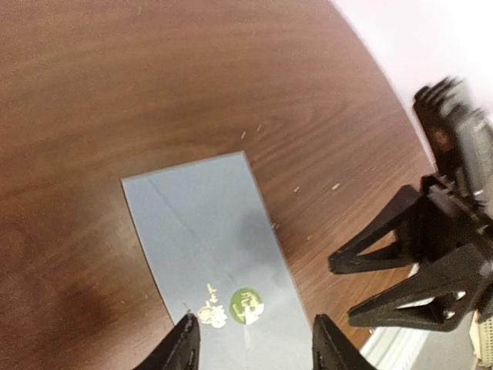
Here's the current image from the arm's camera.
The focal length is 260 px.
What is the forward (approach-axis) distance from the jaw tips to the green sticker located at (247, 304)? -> Looking down the gripper's axis, the fingertips are behind the green sticker located at (247, 304) by 0.08 metres.
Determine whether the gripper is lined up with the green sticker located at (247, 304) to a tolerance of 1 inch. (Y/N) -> N
